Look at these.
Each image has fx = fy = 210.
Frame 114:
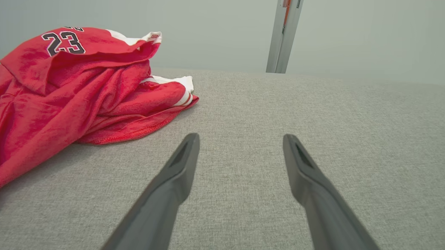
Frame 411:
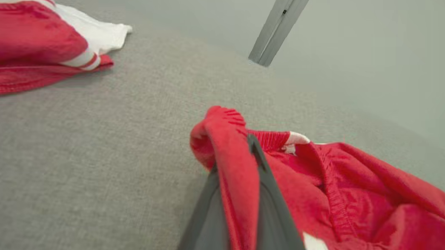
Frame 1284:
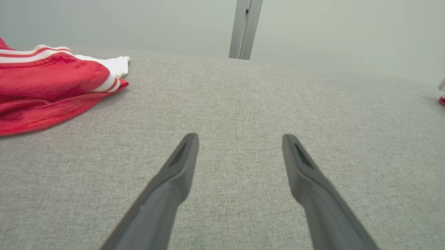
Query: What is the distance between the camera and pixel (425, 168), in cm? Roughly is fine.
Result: 23
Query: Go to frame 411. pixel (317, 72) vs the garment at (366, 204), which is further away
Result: pixel (317, 72)
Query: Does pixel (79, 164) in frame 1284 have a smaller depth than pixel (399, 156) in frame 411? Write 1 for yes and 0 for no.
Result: 1
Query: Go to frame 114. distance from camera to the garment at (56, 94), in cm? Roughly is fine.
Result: 21
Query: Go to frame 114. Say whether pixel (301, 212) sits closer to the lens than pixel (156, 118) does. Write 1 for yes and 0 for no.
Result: 1
